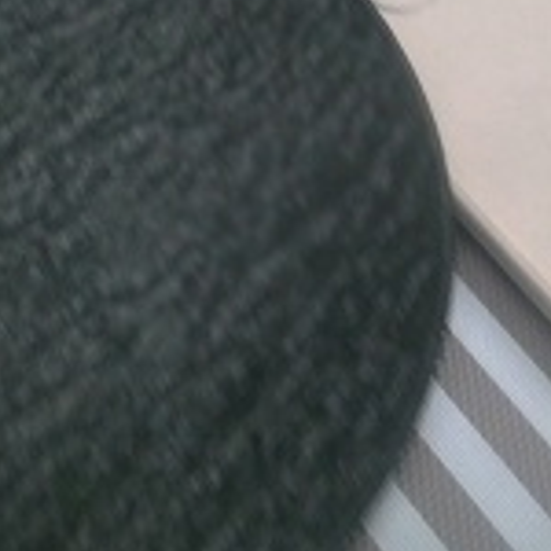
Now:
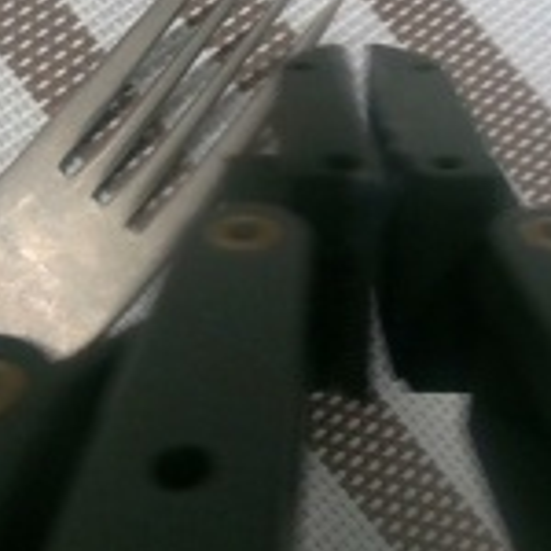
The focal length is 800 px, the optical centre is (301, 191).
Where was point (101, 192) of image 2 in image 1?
out of view
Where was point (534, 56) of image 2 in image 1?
out of view
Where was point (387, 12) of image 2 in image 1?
out of view
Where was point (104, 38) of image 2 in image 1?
out of view
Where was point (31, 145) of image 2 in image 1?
out of view
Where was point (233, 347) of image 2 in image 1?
on the gripper
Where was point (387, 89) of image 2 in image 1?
out of view
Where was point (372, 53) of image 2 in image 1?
out of view
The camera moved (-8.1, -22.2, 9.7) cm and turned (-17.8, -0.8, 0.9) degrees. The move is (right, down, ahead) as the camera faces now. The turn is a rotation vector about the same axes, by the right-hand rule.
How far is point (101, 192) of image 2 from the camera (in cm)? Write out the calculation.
Match in image 1: out of view, so can't triangulate
Estimated depth ~ 10.7 cm
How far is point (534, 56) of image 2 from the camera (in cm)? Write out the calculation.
Match in image 1: out of view, so can't triangulate
Estimated depth ~ 11.8 cm
